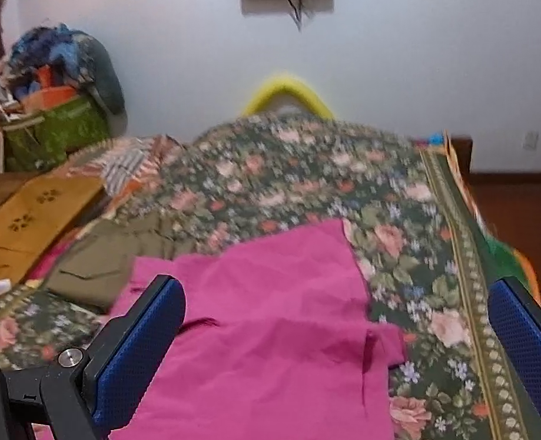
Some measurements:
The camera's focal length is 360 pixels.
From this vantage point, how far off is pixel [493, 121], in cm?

149.7 cm

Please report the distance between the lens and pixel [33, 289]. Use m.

0.488 m

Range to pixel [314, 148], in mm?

808 mm

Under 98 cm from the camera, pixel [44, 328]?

yes

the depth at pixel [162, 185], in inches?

32.5 in

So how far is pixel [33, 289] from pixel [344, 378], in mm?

482 mm

